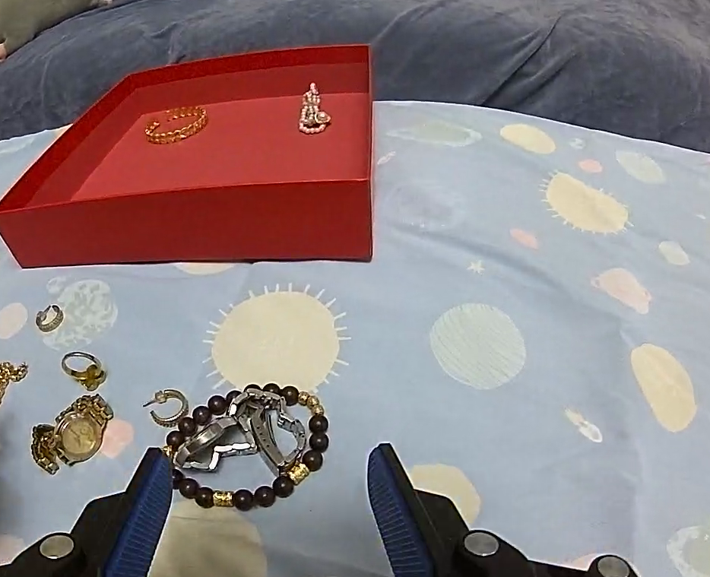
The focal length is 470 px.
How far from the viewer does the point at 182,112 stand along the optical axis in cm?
40.9

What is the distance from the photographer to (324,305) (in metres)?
0.232

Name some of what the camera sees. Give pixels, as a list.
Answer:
- bead bracelet (264,496)

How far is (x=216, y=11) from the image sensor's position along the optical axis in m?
0.780

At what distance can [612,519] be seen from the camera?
15.1cm

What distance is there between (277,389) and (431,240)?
0.409 ft

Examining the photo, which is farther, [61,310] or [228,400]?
[61,310]

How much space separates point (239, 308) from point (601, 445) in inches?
7.31

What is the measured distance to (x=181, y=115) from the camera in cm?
40.7

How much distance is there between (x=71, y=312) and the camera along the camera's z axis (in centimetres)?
23.3

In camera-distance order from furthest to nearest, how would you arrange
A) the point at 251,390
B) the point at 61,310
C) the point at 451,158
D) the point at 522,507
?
the point at 451,158 → the point at 61,310 → the point at 251,390 → the point at 522,507

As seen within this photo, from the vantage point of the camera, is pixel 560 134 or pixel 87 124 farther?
pixel 560 134

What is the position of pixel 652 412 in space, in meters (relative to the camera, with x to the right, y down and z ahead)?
(0.144, 0.053, 0.183)

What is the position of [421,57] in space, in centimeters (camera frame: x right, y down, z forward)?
(12.8, -39.5, 73.2)

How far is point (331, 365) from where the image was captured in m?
0.208

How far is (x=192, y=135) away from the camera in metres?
0.375

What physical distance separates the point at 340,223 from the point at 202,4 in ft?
2.982

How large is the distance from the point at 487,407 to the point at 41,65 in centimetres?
110.5
